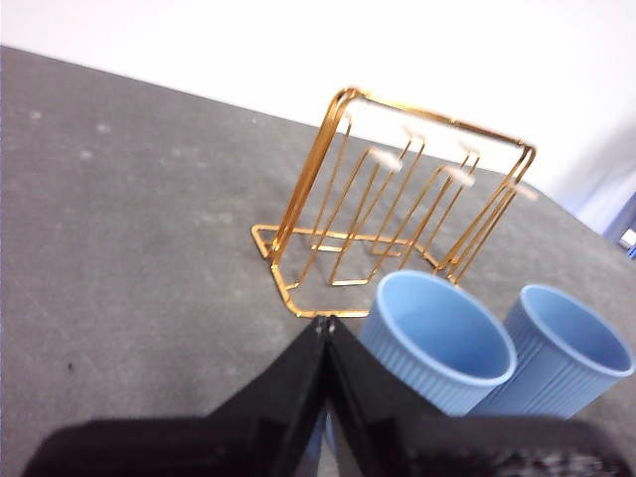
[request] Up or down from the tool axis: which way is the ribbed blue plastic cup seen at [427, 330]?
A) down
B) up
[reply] A)
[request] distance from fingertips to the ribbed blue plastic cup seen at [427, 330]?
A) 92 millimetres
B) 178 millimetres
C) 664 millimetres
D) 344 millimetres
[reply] B)
